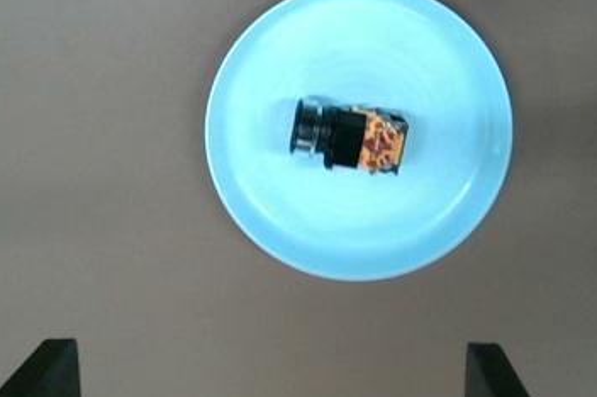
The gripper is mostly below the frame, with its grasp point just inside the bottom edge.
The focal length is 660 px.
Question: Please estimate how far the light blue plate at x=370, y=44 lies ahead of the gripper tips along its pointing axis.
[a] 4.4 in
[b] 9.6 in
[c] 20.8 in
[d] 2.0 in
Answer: [b] 9.6 in

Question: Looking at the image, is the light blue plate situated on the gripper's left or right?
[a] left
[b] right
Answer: [b] right

